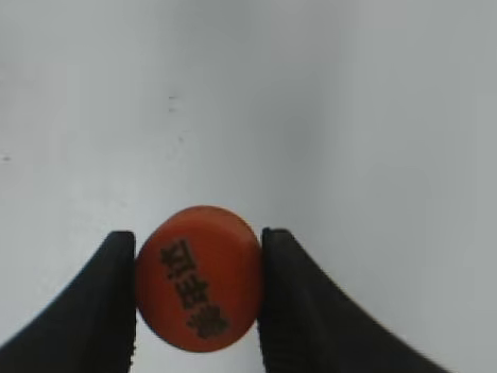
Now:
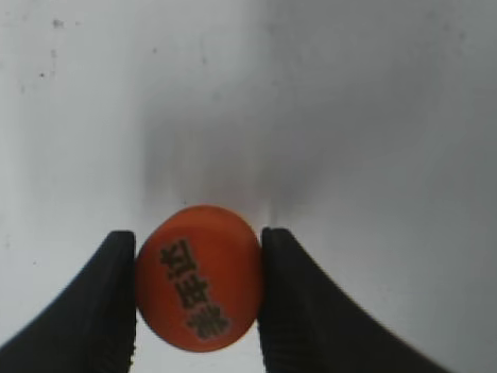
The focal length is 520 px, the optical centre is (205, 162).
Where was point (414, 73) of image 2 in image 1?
[312, 167]
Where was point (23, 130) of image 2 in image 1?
[157, 158]
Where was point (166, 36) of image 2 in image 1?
[227, 134]
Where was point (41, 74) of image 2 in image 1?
[172, 137]
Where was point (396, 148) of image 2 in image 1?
[302, 193]
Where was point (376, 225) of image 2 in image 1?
[290, 222]
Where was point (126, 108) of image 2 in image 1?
[204, 158]
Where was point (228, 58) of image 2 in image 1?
[248, 147]
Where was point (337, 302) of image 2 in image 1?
on the gripper
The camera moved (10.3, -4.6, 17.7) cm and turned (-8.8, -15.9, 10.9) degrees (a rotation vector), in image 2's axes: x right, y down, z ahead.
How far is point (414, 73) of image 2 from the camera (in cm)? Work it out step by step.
Same point in image 1: (312, 167)
Lens distortion: small
Corrected for the turn = (312, 167) rotated by (8.8, 15.9, -10.9) degrees = (469, 45)
Disparity in x = 469 − 414 = 55 px
Pixels from centre = 469 − 205 = 264 px
Depth = (focal length × move right − pixels from centre × move ahead) / disparity = (520 × 10.3 − 264 × 17.7) / 55 = (5356 − 4672.8) / 55 = 683.2 / 55 = 12.4 cm
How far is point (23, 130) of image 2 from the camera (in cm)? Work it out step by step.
Same point in image 1: (157, 158)
Lens distortion: small
Corrected for the turn = (157, 158) rotated by (8.8, 15.9, -10.9) degrees = (295, 72)
Disparity in x = 295 − 23 = 272 px
Pixels from centre = 295 − 205 = 90 px
Depth = (focal length × move right − pixels from centre × move ahead) / disparity = (520 × 10.3 − 90 × 17.7) / 272 = (5356 − 1593) / 272 = 3763 / 272 = 13.8 cm
